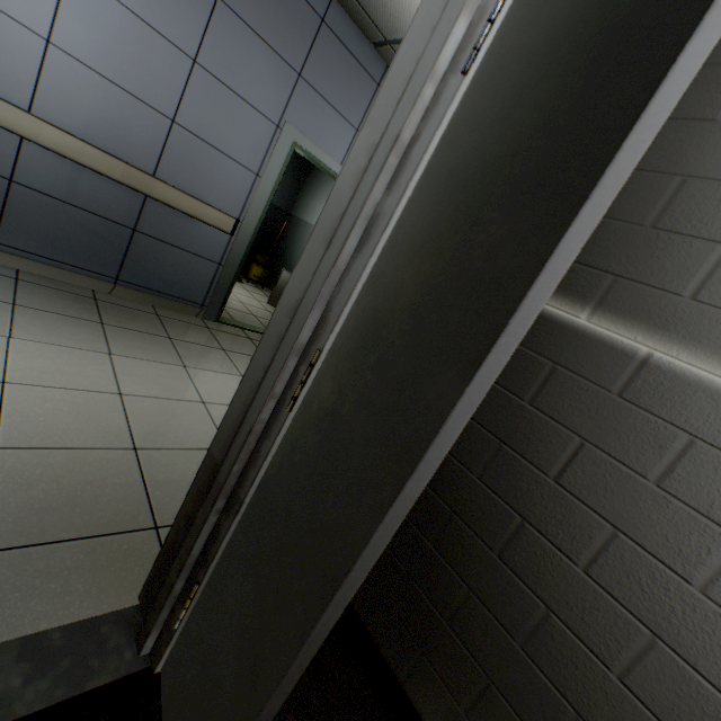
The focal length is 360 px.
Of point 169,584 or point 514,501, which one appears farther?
point 514,501

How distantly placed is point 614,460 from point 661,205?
80 cm

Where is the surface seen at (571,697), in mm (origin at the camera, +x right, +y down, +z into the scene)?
(615, 983, 1050)

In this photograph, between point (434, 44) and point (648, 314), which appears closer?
point (434, 44)

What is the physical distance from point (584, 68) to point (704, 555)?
115 cm

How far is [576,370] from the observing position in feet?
3.92

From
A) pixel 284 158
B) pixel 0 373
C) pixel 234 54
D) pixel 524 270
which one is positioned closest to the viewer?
pixel 524 270

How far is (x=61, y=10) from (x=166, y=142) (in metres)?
0.89

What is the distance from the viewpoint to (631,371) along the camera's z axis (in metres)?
1.10

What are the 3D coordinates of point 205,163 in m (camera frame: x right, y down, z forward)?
(-1.43, -1.81, 3.32)

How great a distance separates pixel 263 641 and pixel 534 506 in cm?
92

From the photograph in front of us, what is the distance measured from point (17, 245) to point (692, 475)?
4.24 m

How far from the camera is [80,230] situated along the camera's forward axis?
303 centimetres

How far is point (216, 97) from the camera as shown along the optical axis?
10.3 feet

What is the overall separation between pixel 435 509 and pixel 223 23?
390 centimetres

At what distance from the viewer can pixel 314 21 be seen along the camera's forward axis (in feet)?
10.7

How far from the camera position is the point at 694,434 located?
0.98 m

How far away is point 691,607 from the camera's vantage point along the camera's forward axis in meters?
0.92

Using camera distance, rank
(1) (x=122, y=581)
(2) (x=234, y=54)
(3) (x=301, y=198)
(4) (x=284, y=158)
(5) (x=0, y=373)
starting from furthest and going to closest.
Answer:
(3) (x=301, y=198) → (4) (x=284, y=158) → (2) (x=234, y=54) → (5) (x=0, y=373) → (1) (x=122, y=581)

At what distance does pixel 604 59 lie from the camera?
1.61 ft

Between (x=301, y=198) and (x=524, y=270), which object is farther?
(x=301, y=198)

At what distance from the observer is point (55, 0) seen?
7.80 feet

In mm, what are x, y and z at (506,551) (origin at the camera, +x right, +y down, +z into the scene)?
(500, 655, 1236)
